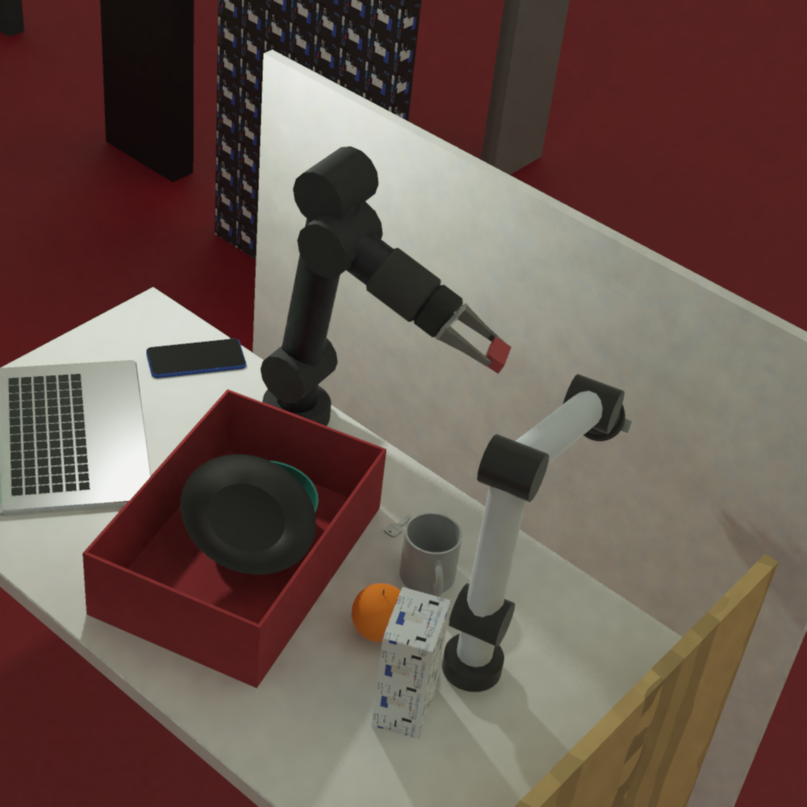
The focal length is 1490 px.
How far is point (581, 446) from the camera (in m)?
2.43
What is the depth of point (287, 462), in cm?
223.5
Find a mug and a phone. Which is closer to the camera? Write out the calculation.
Mug: at (426, 564), depth: about 205.4 cm
Phone: at (195, 357), depth: about 242.4 cm
Compare the depths: 205.4 < 242.4
Closer: mug
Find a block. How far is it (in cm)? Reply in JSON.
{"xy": [498, 354], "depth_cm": 202.5}
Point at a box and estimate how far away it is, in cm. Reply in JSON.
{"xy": [410, 662], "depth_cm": 181.7}
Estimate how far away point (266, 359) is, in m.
2.25
